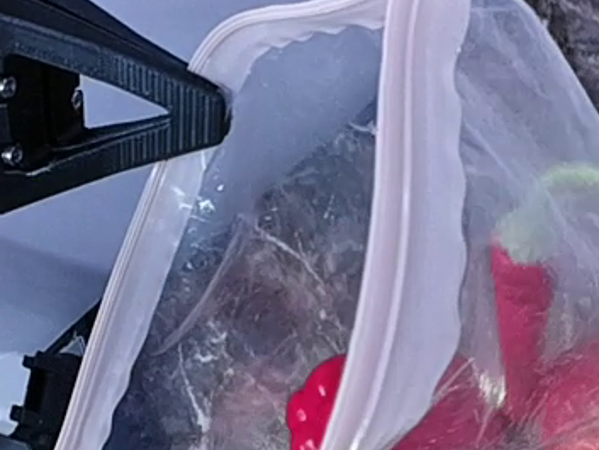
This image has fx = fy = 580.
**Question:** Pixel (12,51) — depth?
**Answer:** 0.140 m.

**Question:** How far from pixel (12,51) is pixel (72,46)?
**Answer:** 0.018 m.

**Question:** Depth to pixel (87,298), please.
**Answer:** 0.688 m.

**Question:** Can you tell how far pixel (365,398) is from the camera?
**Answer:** 0.066 m.

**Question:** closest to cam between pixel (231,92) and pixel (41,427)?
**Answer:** Pixel (231,92).

